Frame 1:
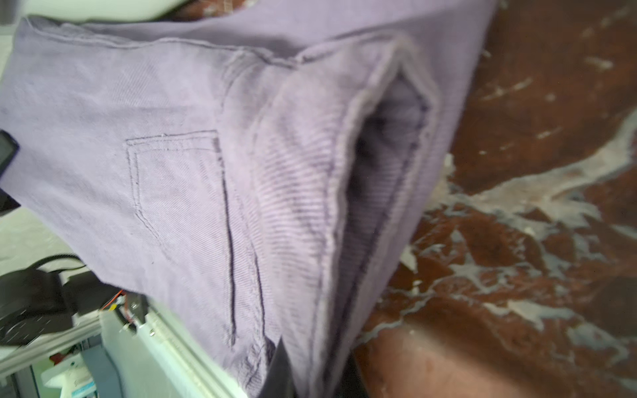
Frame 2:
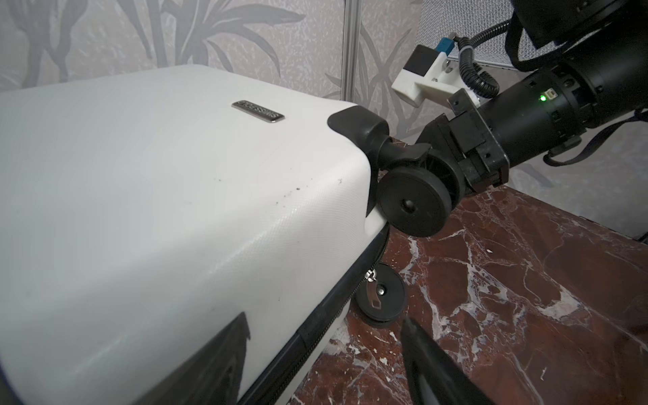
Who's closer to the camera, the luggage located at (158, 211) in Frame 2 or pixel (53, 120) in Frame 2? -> The luggage located at (158, 211) in Frame 2
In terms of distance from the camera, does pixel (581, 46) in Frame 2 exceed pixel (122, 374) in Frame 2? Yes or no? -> Yes
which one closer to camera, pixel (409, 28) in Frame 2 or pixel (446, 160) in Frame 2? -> Pixel (446, 160) in Frame 2
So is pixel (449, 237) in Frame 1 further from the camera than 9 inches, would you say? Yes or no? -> No
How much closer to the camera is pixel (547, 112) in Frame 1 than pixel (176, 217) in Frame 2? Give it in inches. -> 0.9 inches
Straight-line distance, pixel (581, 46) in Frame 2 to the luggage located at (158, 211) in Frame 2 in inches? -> About 10.9 inches
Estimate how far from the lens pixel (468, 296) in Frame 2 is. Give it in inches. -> About 11.7 inches
